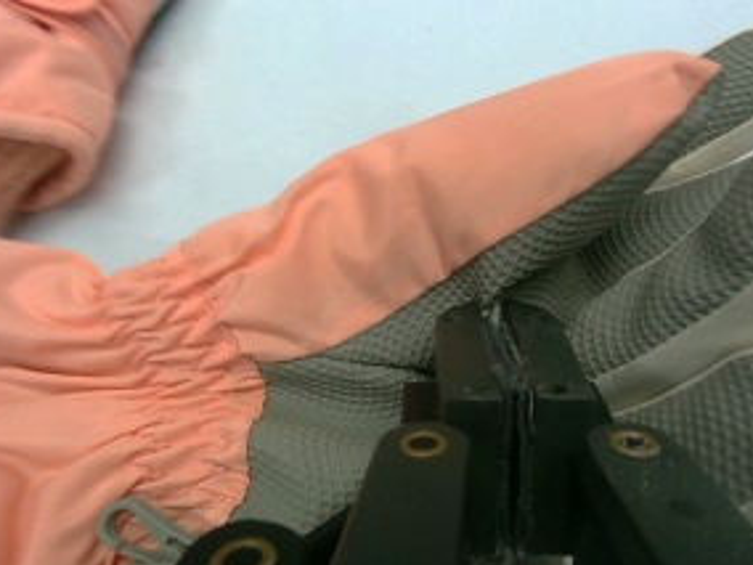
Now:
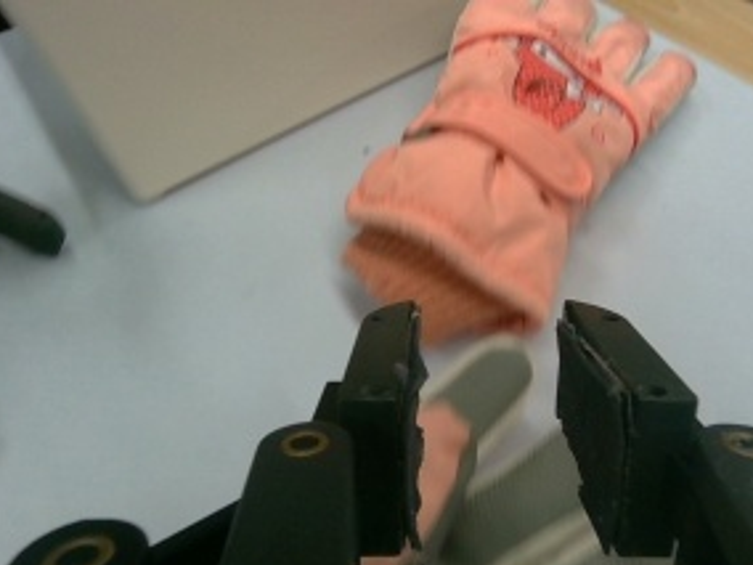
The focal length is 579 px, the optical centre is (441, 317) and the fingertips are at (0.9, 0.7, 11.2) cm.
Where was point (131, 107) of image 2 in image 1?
out of view
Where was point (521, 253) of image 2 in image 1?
[16, 83]
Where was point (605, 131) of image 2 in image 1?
out of view
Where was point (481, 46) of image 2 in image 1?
out of view
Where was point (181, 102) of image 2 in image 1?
out of view
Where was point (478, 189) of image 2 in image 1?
out of view
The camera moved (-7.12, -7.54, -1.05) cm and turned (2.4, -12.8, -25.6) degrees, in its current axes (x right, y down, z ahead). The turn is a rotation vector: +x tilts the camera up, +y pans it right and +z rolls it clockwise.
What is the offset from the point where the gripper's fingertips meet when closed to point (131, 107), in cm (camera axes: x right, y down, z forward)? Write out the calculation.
Same point in image 1: out of view, so can't triangulate
Depth ≈ 23.4 cm
Right of the camera ≈ -12.7 cm
Down from the camera ≈ -8.6 cm
Offset = (right, down, depth) - fingertips = (-12.7, -8.6, 23.4) - (0.9, 0.7, 11.2) = (-13.6, -9.3, 12.2) cm
Between the fingers? no
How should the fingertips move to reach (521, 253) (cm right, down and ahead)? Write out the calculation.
Same point in image 1: (16, 83)
Lens distortion: small
Corrected for the turn = (16, 83) rotated by (-2.4, 12.8, 25.6) degrees = (306, 18)
Shift in y = 18 - 253 = -235 px
Pixels from centre = 18 - 317 = -299 px
Depth = (focal length * move down - pixels from centre * move ahead) / shift = (579 * (-7.54) - (-299) * (-1.05)) / (-235) = (-4365.66 - 313.95) / (-235) = -4679.61 / (-235) = 19.9 cm
Right of the camera = (x - centre x) * depth / focal length = (521 - 441) * 19.9 / 579 = 2.7 cm
Down from the camera = (y - centre y) * depth / focal length = (253 - 317) * 19.9 / 579 = -2.2 cm
Offset = (right, down, depth) - fingertips = (2.7, -2.2, 19.9) - (0.9, 0.7, 11.2) = (1.8, -2.9, 8.7) cm
Between the fingers? no
